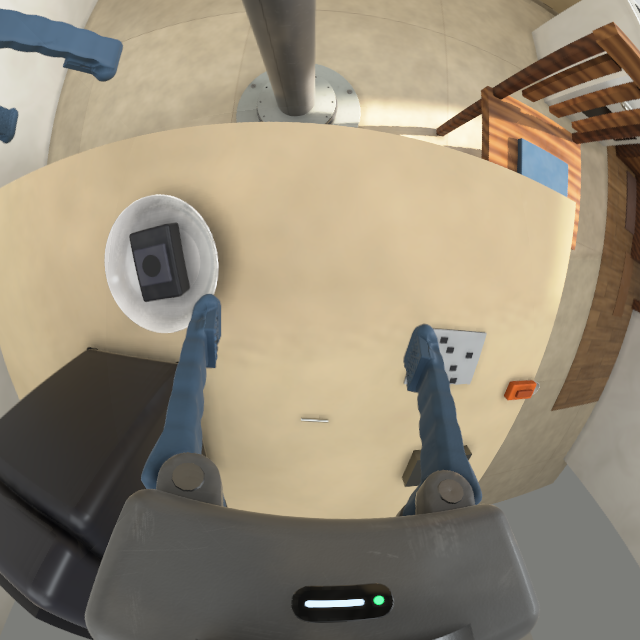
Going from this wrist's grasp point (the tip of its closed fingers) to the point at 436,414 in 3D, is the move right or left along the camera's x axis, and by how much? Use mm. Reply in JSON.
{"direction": "right", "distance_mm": 52}

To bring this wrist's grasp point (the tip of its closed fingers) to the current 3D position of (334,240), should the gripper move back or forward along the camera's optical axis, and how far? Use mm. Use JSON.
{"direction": "forward", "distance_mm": 248}

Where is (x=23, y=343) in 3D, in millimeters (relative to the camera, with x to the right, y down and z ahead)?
(-914, 72, 478)

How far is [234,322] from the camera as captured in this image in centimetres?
46.9

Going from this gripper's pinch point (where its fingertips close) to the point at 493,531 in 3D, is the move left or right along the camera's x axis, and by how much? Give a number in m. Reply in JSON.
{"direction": "right", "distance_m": 0.045}

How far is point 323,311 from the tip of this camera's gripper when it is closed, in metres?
0.289

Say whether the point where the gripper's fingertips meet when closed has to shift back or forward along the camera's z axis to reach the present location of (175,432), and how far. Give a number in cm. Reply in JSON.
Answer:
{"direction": "back", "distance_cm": 10.3}

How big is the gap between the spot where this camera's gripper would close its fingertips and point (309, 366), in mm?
334

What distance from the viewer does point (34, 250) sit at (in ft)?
1.292

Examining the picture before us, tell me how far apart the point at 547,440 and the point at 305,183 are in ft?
9.396

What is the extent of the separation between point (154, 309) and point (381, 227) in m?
0.423

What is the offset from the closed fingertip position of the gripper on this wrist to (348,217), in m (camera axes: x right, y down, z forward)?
(0.047, -0.170, 0.235)

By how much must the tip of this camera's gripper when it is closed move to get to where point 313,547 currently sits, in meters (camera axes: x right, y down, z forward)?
(0.001, 0.039, -0.136)

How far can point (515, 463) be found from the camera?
180.2cm

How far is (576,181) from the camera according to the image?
24.40 inches

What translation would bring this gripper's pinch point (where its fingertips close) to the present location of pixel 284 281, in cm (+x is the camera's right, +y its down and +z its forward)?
(-5.7, -7.0, 26.9)

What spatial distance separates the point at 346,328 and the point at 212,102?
1.247 m

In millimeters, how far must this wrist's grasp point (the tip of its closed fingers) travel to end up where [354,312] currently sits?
297

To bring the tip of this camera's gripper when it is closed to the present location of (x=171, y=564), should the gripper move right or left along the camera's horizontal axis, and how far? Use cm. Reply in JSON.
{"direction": "left", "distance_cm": 2.6}

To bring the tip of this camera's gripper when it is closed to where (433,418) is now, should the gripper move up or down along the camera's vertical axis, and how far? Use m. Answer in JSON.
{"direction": "down", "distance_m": 0.036}
